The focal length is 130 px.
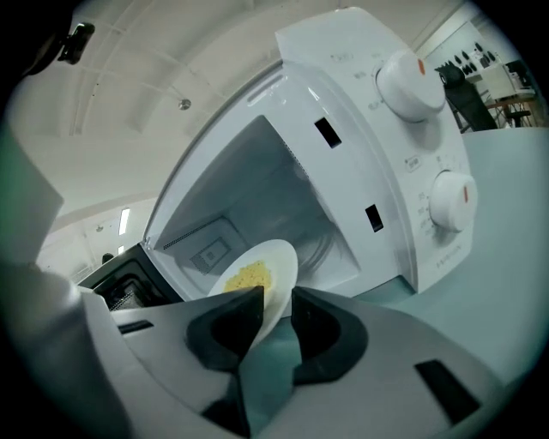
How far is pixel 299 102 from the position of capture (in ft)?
0.251

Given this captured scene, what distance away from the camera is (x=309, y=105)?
7.6 centimetres

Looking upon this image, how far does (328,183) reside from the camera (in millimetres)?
96

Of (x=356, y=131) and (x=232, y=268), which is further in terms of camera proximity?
(x=232, y=268)

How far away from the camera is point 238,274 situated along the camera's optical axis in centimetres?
15.9

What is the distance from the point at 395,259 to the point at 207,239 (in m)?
0.389

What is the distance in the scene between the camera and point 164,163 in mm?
1979

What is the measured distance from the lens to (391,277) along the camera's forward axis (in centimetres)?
10.8

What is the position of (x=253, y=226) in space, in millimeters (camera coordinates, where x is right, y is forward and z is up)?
(-77, 431, -18)

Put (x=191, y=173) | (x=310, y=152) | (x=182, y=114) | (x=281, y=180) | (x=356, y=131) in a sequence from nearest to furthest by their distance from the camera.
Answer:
(x=356, y=131)
(x=310, y=152)
(x=191, y=173)
(x=281, y=180)
(x=182, y=114)

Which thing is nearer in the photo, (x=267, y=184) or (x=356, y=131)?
(x=356, y=131)

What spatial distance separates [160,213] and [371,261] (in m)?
0.264

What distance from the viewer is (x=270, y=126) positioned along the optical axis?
10.3 cm

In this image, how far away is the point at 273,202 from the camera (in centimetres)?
38.9

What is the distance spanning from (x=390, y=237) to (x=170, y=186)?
0.240 m

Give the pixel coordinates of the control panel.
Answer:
[407,141]

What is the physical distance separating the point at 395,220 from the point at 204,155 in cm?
17.6

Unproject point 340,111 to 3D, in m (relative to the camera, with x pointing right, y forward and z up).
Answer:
(0.043, 0.066, 0.073)
